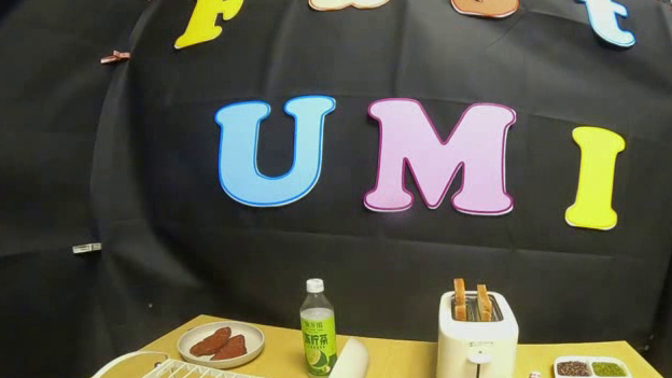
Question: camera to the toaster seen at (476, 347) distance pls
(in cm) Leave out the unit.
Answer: 40.6

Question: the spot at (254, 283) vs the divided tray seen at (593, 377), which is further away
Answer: spot at (254, 283)

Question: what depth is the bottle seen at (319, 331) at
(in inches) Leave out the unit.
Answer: 21.3

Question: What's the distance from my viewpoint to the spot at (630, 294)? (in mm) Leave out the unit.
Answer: 681

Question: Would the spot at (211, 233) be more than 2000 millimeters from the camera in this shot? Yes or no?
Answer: no

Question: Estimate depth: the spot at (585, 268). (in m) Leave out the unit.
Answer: 0.713

